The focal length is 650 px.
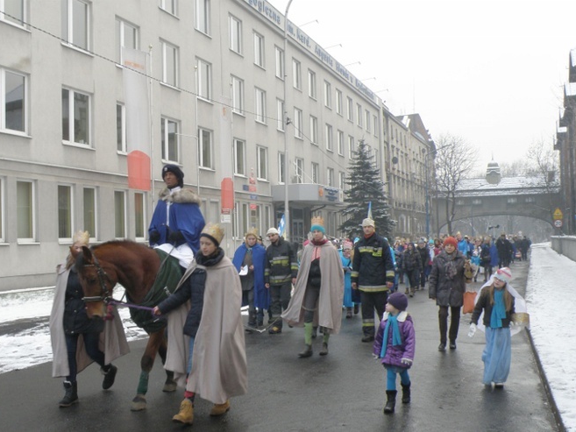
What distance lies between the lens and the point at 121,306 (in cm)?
638

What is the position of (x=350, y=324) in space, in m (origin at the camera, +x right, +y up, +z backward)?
(1.25, -2.19, -13.00)

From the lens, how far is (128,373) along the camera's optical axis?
8322 millimetres

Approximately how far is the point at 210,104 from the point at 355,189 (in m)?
12.3

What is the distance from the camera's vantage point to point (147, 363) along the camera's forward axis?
6415 millimetres

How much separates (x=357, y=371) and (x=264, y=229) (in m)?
26.6

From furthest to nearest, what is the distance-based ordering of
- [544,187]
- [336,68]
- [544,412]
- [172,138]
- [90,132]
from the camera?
[544,187] > [336,68] > [172,138] > [90,132] > [544,412]

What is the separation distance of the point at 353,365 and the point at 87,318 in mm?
3645

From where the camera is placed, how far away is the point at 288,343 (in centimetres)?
1066

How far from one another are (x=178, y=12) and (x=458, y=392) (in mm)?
23758

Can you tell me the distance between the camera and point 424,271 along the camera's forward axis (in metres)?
22.8

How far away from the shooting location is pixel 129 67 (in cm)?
1927

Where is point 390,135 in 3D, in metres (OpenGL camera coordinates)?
(10.64, 8.37, -66.99)

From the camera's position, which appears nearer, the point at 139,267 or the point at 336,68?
the point at 139,267

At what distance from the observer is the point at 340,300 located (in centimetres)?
991

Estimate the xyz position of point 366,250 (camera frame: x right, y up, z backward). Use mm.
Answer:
(1255, -550, -10382)

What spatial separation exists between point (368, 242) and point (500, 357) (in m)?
3.60

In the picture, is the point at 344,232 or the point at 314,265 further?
the point at 344,232

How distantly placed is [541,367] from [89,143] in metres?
17.4

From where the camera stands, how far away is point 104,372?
7330mm

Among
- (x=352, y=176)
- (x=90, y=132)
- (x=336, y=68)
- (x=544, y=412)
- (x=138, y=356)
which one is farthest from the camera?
(x=336, y=68)

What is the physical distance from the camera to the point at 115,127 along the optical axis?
2277 cm

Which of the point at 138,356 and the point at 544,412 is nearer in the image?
the point at 544,412
